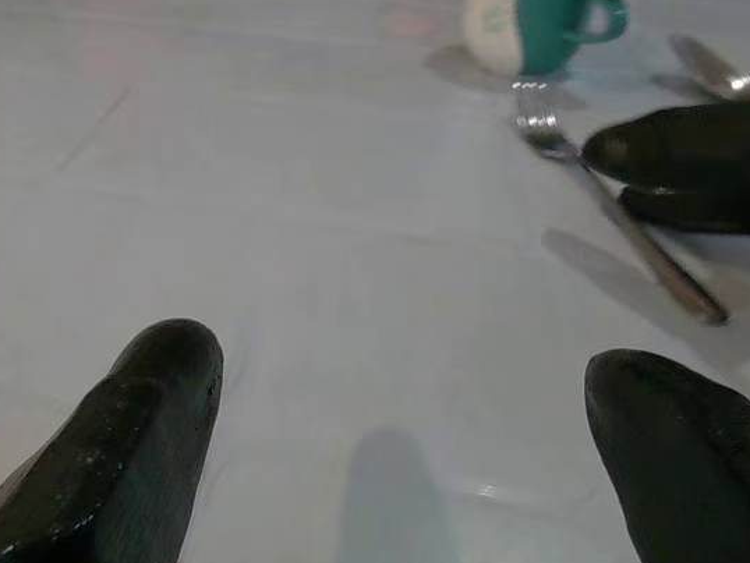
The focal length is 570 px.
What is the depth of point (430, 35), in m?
0.404
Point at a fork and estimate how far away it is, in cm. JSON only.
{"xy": [615, 215], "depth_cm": 24.9}
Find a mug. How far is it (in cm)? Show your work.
Position in the image: (545, 29)
Opposite edges: (463, 35), (619, 35)
Apparent span = 619 - 463 = 156 px
True span: about 9.1 cm
Distance = focal length * true span / apparent span = 570 * 9.1 / 156 = 33.2 cm
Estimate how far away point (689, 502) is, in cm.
7.1
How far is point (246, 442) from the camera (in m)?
0.162
